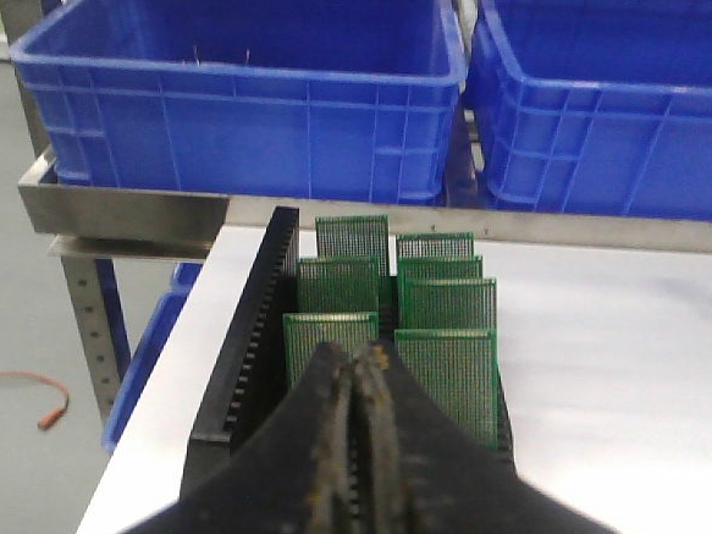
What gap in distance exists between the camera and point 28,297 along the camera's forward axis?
1740mm

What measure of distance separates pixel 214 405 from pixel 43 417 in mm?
1271

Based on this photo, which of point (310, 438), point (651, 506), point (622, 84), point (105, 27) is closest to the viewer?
point (310, 438)

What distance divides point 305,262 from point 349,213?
20.5cm

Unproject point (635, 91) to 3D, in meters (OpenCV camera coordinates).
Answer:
(0.248, -0.156, 0.533)

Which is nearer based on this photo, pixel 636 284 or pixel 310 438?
pixel 310 438

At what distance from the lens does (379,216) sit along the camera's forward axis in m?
0.481

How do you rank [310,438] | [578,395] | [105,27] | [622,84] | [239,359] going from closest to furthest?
1. [310,438]
2. [239,359]
3. [578,395]
4. [622,84]
5. [105,27]

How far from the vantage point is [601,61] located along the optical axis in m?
0.817

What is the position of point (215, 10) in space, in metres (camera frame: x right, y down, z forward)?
(-0.190, -0.347, 0.801)

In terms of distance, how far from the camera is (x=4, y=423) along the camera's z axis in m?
1.359

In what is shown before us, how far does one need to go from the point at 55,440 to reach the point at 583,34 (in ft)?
4.239

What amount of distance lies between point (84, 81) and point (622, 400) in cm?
53.0

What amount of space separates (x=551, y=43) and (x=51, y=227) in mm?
667

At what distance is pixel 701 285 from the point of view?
0.585 metres

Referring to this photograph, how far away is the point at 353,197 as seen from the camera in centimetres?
63.2

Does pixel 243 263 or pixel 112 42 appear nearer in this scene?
pixel 243 263

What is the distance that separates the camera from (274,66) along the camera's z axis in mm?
850

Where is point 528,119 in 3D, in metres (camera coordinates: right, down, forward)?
(0.161, -0.139, 0.561)

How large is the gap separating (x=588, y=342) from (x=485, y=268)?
126 millimetres

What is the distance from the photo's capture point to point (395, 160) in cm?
59.5

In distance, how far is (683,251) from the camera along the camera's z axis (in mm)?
638

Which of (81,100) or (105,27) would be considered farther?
(105,27)
